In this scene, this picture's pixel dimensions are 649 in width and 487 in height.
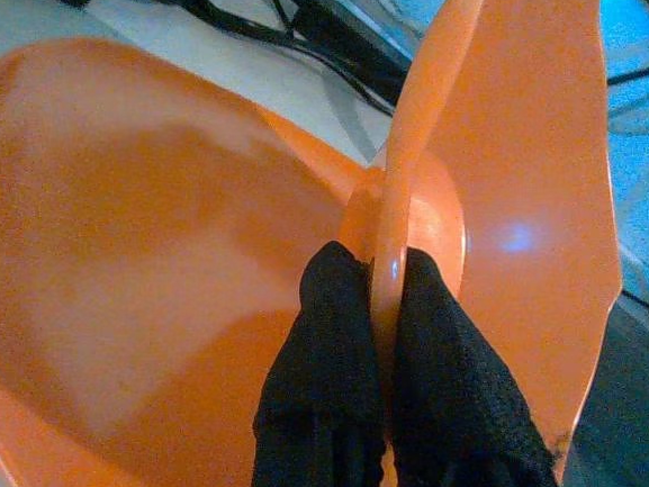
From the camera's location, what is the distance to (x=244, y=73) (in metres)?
0.310

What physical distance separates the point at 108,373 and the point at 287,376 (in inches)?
3.46

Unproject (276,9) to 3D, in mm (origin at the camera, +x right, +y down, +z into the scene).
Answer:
(-45, -215, 416)

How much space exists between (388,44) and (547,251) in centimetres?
31.7

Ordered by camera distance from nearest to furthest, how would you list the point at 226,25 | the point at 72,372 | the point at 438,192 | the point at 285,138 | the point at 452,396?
the point at 452,396 < the point at 72,372 < the point at 438,192 < the point at 285,138 < the point at 226,25

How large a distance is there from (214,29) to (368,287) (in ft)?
0.999

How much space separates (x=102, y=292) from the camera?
5.58 inches

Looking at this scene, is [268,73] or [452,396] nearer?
[452,396]

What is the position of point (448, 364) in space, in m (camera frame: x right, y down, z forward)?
(0.017, 0.017, 0.063)

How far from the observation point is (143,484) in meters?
0.116

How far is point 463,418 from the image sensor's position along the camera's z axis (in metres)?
0.058

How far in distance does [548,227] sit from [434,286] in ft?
0.514

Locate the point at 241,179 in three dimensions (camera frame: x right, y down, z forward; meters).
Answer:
(-0.041, -0.031, 0.222)

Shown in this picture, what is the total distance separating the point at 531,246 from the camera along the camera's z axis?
0.205m

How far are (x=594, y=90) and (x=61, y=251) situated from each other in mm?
204

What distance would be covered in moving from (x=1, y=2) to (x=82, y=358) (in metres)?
0.184

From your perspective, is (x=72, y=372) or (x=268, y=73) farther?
(x=268, y=73)

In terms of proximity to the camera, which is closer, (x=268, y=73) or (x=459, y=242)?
(x=459, y=242)

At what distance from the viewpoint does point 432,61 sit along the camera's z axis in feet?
0.261

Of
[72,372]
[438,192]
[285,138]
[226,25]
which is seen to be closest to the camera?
[72,372]

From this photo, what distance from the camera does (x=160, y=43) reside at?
271mm

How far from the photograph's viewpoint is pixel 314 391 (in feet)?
0.194

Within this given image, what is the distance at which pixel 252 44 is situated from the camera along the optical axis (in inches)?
13.56
